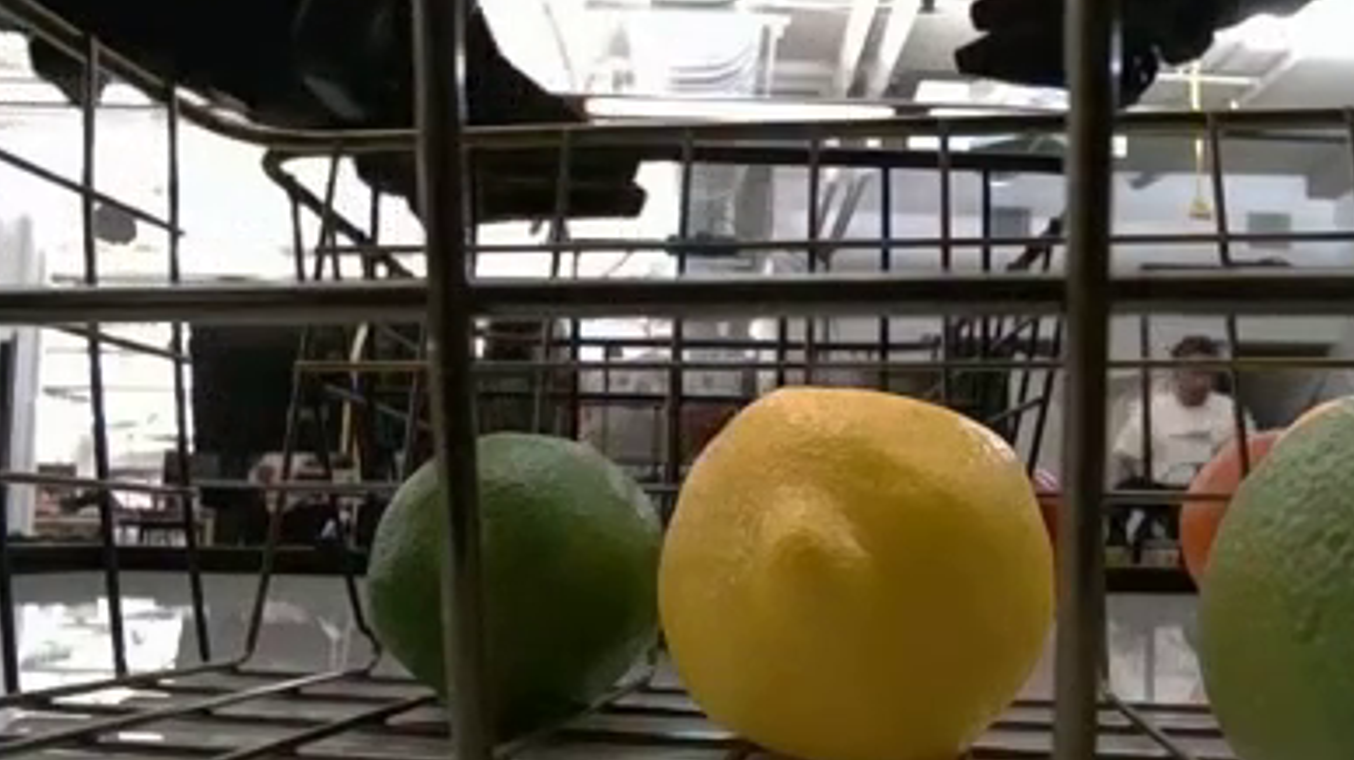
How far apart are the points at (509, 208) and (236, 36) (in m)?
0.109
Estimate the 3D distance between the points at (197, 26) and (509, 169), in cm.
11.9
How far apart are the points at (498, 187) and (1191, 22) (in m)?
0.295
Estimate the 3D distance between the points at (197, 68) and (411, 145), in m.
0.098
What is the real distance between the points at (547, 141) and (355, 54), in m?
0.079
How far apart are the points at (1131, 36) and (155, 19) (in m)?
0.411
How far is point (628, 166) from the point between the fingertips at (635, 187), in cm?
2.2
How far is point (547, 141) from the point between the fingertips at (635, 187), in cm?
4.2
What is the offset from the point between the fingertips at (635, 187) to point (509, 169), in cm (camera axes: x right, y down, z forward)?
-4.0, 0.1, -3.4
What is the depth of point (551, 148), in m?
0.391
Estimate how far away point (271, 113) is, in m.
0.405
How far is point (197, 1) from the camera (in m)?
0.391
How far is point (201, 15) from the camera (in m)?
0.391
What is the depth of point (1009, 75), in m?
0.510
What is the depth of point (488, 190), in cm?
44.2
